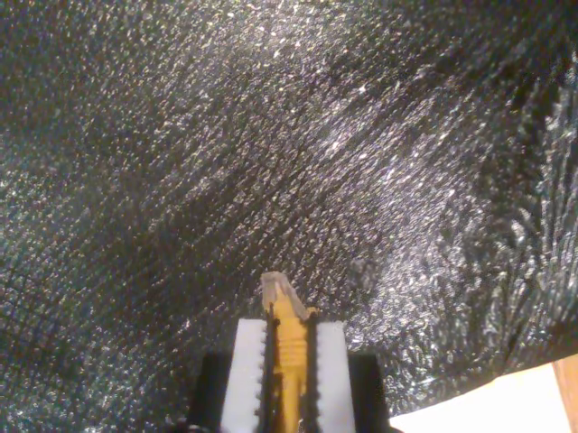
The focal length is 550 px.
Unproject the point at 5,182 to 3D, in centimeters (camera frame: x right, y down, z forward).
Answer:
(-16.8, -1.9, 32.1)

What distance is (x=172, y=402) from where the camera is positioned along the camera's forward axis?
0.328 m

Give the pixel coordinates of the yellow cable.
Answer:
(289, 347)

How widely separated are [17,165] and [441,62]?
0.249 m

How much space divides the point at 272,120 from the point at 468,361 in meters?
0.181

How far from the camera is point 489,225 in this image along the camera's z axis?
31.6 centimetres

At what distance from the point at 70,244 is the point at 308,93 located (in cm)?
16.4

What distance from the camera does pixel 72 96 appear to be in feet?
1.034

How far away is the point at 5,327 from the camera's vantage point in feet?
1.078

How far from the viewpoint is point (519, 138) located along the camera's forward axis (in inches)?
12.36

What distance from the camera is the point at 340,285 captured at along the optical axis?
1.046ft

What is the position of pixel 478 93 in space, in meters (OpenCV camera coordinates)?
(0.103, -0.069, 0.313)

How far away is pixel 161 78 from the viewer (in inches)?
12.31

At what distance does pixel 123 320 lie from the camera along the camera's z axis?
12.81 inches

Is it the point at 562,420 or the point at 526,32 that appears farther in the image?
the point at 562,420

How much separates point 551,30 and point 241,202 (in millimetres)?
199
